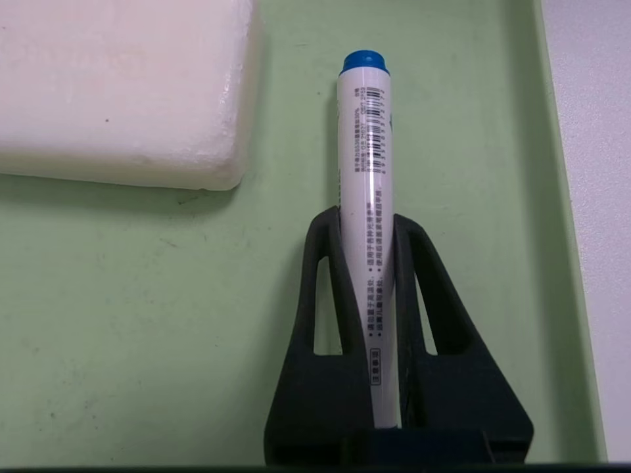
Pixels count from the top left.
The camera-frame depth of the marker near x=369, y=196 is 0.111 m.
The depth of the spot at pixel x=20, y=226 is 0.128 m.
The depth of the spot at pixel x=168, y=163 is 0.107 m.
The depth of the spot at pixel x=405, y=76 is 0.138 m.
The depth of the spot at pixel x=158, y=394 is 0.120 m.
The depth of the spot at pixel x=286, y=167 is 0.132 m.
